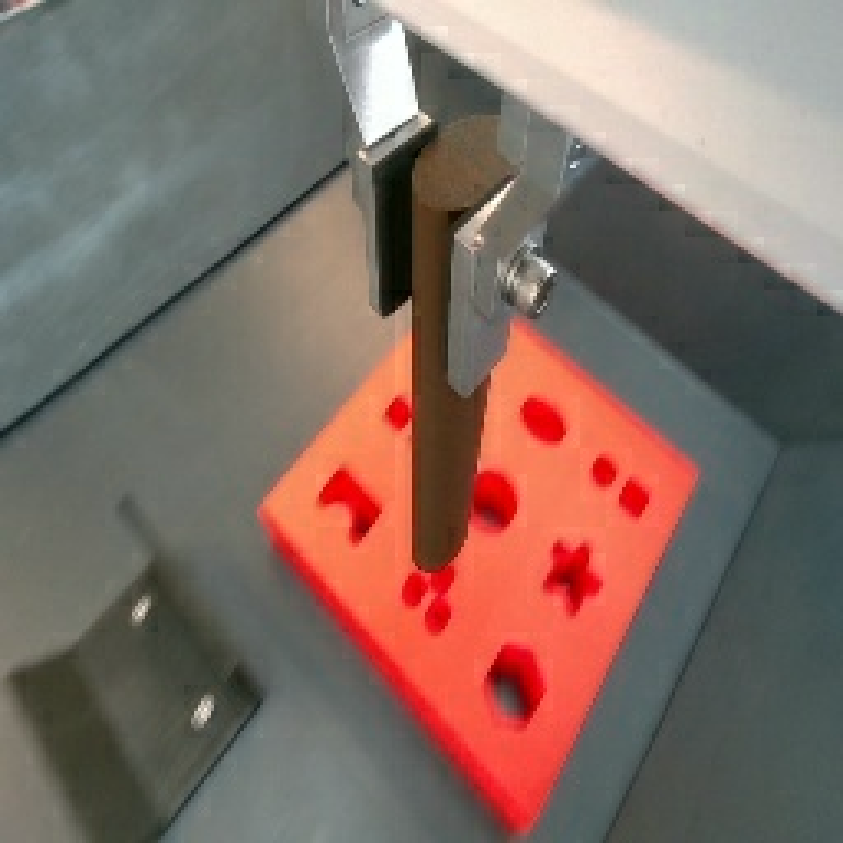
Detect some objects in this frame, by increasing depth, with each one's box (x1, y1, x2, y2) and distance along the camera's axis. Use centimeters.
red shape sorting board: [260, 323, 698, 833]; 34.0 cm
black metal bracket: [10, 550, 260, 843]; 34.5 cm

